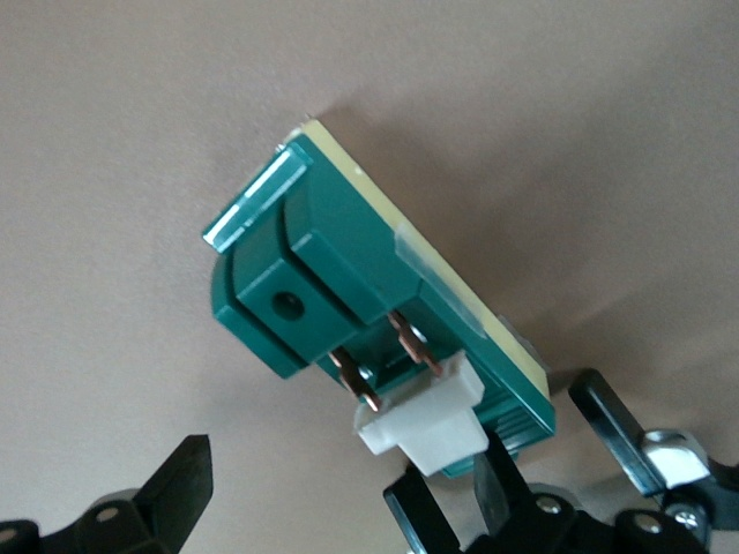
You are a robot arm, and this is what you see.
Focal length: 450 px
Looking through the camera, point [652, 69] is about 0.113 m away.
Comparing point [450, 236] with point [330, 337], the nearer to the camera is point [330, 337].
In this image, the depth of point [291, 411] is roughly 0.198 m.
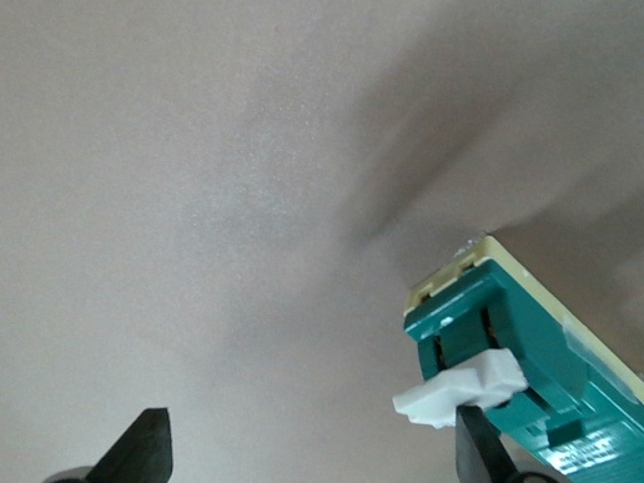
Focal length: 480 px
Looking through the camera, point [568, 145] is about 0.154 m away.
Comparing point [534, 451] with point [330, 301], the nearer to the camera is point [534, 451].
In this image, the depth of point [498, 192] is roughly 0.170 m.
